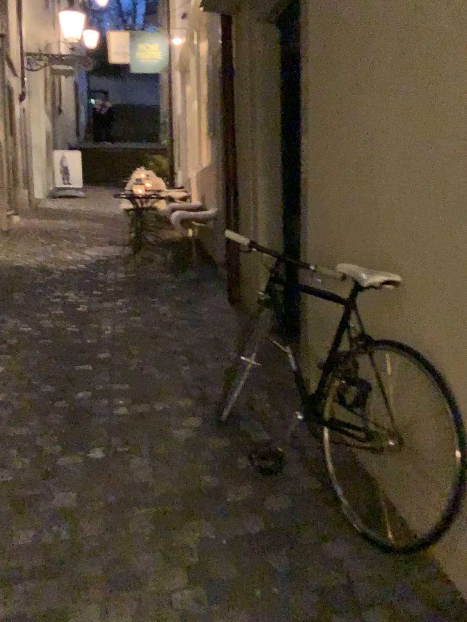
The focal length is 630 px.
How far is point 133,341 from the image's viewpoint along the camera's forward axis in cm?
423

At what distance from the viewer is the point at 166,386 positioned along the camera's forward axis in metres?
3.46

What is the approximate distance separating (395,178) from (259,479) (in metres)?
1.25

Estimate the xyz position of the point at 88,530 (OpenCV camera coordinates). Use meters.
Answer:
(-0.49, 0.75, 2.18)

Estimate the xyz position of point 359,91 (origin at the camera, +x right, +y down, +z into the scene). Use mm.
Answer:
(499, -871, 2473)

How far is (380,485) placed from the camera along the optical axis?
2.33 meters

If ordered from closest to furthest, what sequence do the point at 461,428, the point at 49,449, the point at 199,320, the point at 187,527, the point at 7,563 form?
the point at 461,428, the point at 7,563, the point at 187,527, the point at 49,449, the point at 199,320

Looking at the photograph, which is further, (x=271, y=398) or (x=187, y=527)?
(x=271, y=398)

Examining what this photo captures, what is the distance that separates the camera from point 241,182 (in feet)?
15.0

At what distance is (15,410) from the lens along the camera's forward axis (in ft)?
10.3

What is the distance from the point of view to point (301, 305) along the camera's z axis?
355 centimetres

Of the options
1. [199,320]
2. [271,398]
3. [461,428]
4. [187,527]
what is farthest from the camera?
[199,320]

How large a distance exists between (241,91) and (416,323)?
2.84m

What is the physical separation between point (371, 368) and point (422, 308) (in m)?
0.38

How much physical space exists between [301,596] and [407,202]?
1.27m

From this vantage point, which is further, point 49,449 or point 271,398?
point 271,398

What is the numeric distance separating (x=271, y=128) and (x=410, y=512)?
2.99 m

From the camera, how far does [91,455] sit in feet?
8.85

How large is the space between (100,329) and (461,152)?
3.23 m

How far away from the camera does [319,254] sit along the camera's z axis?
3.14m

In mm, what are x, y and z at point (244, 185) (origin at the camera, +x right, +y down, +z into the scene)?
(81, -912, 4542)

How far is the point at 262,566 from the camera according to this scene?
1.98 meters

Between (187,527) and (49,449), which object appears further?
(49,449)
